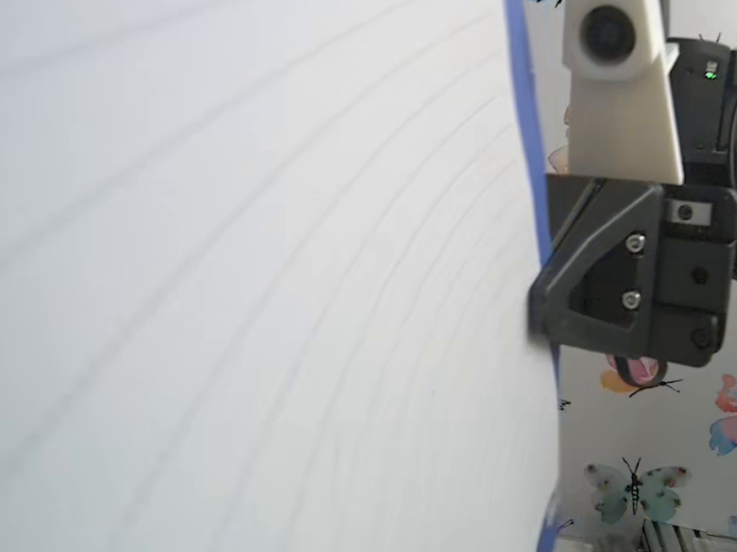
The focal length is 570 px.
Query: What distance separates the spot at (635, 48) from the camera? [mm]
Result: The spot at (635, 48) sits about 174 mm away.
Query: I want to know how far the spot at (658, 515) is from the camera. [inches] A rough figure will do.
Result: I'd say 31 in.
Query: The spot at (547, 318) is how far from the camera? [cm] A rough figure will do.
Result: Its depth is about 16 cm.
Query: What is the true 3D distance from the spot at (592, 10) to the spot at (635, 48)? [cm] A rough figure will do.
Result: 2 cm
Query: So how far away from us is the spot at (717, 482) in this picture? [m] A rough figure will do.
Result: Approximately 0.76 m.
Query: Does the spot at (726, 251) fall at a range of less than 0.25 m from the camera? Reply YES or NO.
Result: YES
